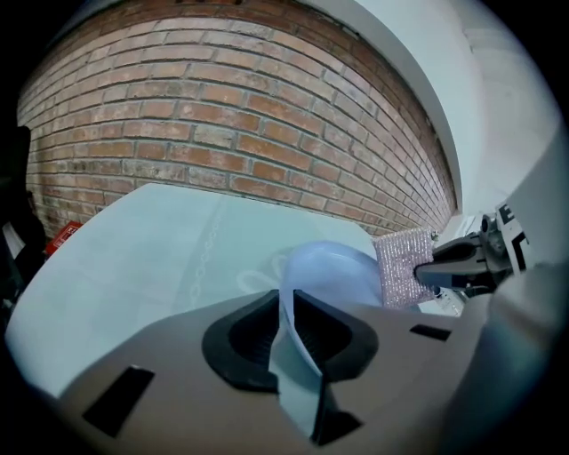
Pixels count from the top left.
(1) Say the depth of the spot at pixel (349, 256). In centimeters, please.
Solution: 24.7
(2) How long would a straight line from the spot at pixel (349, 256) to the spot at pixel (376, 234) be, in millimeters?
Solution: 624
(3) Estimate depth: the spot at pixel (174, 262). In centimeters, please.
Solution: 13.9
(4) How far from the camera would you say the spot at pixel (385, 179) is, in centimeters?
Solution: 51.5
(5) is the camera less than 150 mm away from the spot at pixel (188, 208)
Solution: No.
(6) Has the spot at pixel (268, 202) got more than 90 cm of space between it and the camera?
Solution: No.
